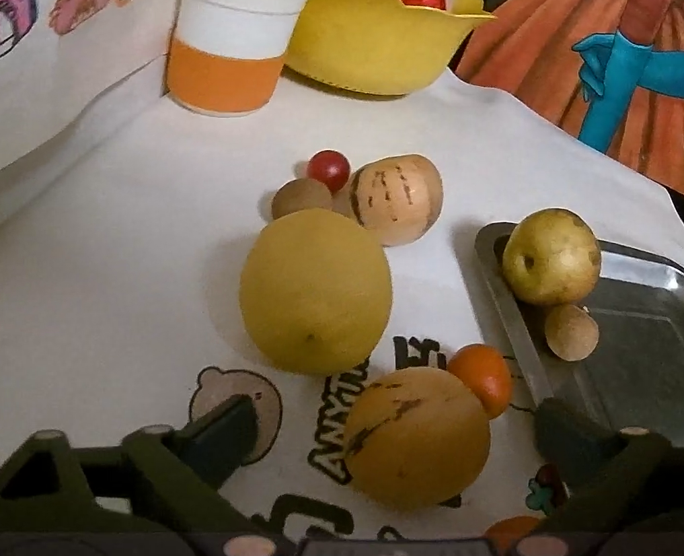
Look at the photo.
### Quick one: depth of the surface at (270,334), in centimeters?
15.6 cm

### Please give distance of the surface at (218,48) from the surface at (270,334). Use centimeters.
20.5 cm

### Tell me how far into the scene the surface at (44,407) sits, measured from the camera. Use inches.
5.5 in

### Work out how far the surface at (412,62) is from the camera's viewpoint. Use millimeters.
364 mm

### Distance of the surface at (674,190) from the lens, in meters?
0.801 m

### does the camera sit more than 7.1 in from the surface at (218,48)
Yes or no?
yes

